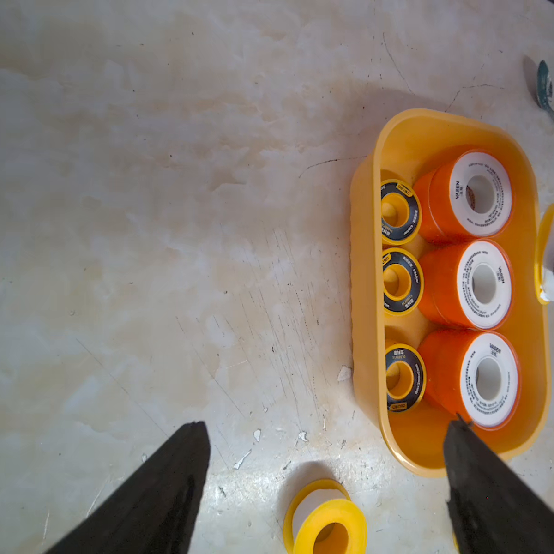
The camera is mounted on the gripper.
Along the direction of approach, how far does the orange sealing tape roll seen at column 471, row 360 lie ahead of the tips?
(1) 5 centimeters
(2) 12 centimeters
(3) 8 centimeters
2
The orange sealing tape roll seen at column 471, row 360, left of the hand or right of it?
(1) right
(2) left
1
I need to point straight at the yellow roll seen at column 326, row 527. How much left/right, how much up/down?
(1) 1 centimeter right / 18 centimeters down
(2) 1 centimeter right / 18 centimeters up
1
